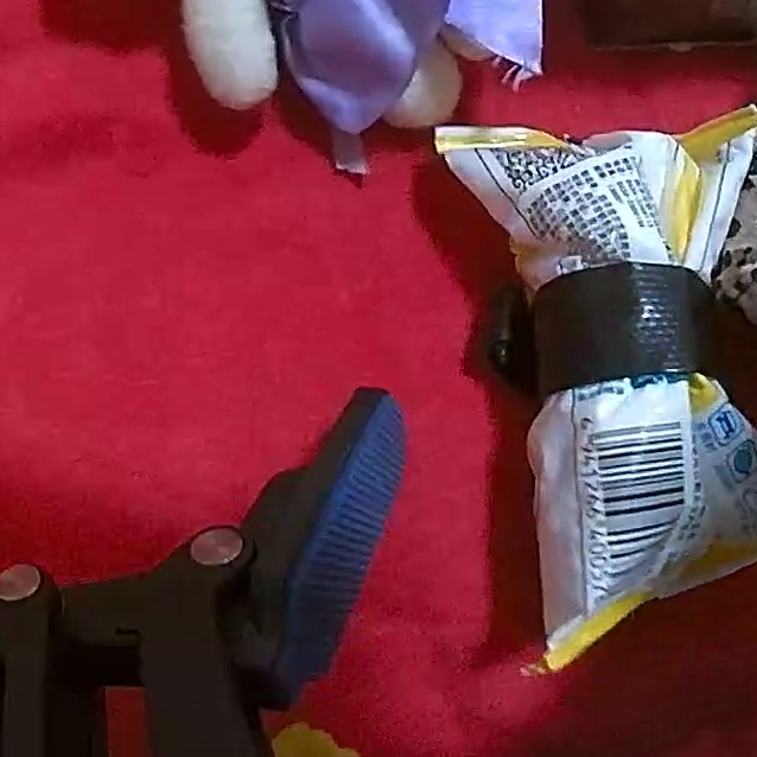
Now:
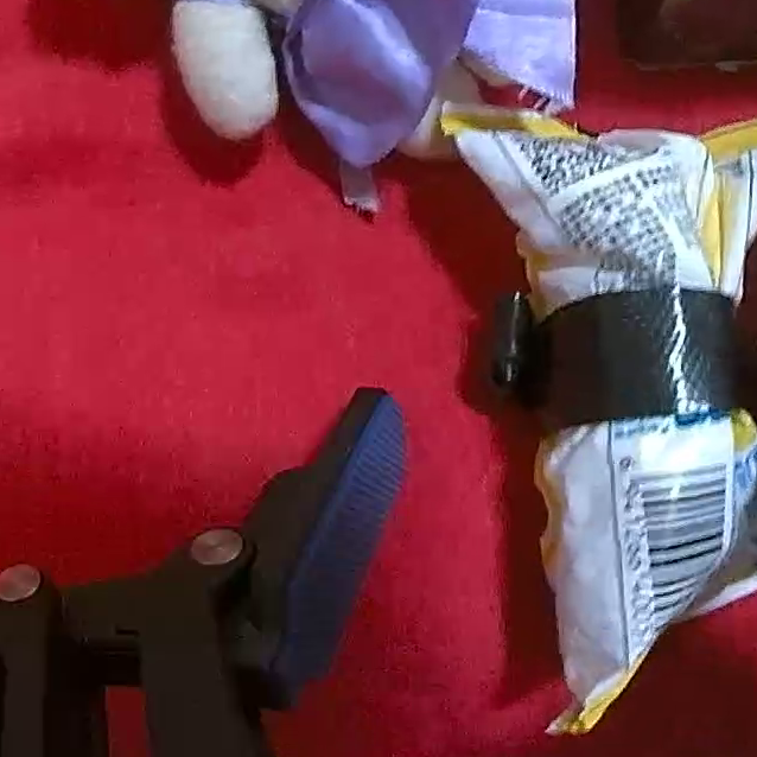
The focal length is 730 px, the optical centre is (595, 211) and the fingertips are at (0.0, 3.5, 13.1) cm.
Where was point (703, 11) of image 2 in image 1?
out of view
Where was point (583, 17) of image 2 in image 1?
[548, 0]
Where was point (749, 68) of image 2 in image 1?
[700, 48]
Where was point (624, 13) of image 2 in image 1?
out of view
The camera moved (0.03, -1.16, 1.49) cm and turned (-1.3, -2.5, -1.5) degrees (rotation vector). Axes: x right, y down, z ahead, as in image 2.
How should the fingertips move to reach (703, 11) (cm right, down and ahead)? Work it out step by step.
In image 1: out of view, so can't triangulate
Depth ≈ 13.7 cm
Right of the camera ≈ 2.1 cm
Down from the camera ≈ -3.9 cm
Offset = (right, down, depth) - fingertips = (2.1, -3.9, 13.7) - (0.0, 3.5, 13.1) = (2.1, -7.4, 0.6) cm
Between the fingers? no
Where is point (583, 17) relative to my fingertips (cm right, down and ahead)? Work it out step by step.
In image 1: (548, 0)
Lens distortion: small
Corrected for the turn = (548, 0) rotated by (1.3, 2.5, 1.5) degrees = (585, -18)
Parallax in y = -18 - 17 = -35 px
Pixels from centre = -18 - 211 = -229 px
Depth = (focal length * move down - pixels from centre * move ahead) / parallax = (730 * (-1.16) - (-229) * 1.49) / (-35) = (-846.8 - (-341.21)) / (-35) = -505.59 / (-35) = 14.4 cm
Right of the camera = (x - centre x) * depth / focal length = (583 - 595) * 14.4 / 730 = -0.2 cm
Down from the camera = (y - centre y) * depth / focal length = (17 - 211) * 14.4 / 730 = -3.8 cm
Offset = (right, down, depth) - fingertips = (-0.2, -3.8, 14.4) - (0.0, 3.5, 13.1) = (-0.2, -7.3, 1.3) cm
Between the fingers? no
